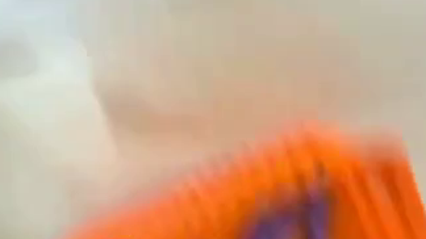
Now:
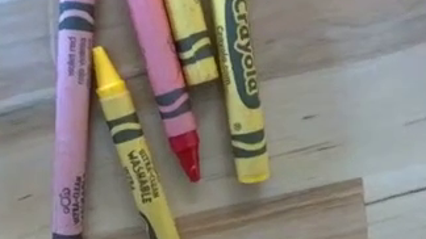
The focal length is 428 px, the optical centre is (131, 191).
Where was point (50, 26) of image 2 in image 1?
out of view
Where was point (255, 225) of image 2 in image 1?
out of view
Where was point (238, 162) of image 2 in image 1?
out of view
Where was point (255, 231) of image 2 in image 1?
out of view
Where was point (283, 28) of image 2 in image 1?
out of view
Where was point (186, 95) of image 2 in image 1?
out of view
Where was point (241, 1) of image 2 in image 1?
out of view
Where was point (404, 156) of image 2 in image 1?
out of view
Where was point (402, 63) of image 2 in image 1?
out of view
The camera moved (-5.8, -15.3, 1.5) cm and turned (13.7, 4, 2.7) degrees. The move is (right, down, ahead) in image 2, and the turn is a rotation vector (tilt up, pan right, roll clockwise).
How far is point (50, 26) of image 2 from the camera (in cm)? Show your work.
In image 1: out of view, so can't triangulate
Depth ≈ 11.1 cm
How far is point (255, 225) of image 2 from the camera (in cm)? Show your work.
In image 1: out of view, so can't triangulate
Depth ≈ 12.4 cm
